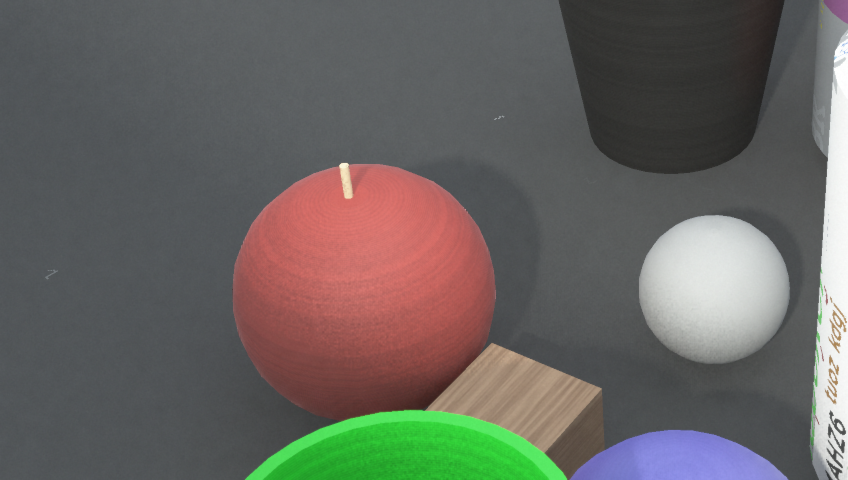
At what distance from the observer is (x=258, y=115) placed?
23.94 inches

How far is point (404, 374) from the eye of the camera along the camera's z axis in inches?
17.31

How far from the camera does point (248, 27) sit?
0.659 meters

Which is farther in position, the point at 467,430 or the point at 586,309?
the point at 586,309

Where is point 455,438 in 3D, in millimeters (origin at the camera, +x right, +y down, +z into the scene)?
(6, 40, 328)

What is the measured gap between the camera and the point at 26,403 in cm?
49.7

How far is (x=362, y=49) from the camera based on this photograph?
2.091 ft

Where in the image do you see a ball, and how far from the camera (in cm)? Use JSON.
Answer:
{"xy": [714, 289], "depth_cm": 45.2}

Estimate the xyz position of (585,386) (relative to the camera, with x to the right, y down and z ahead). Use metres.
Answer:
(0.043, 0.039, 0.439)

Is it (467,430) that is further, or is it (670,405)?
(670,405)

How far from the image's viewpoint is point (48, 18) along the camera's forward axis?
68.1 centimetres

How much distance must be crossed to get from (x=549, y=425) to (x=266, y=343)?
0.079 meters

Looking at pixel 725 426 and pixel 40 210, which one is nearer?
pixel 725 426

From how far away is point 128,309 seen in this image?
0.527m

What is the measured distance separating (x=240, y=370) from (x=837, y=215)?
198 millimetres

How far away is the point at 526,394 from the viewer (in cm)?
43.9

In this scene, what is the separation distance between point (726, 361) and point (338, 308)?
0.115 m

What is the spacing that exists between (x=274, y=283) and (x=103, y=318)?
0.107 meters
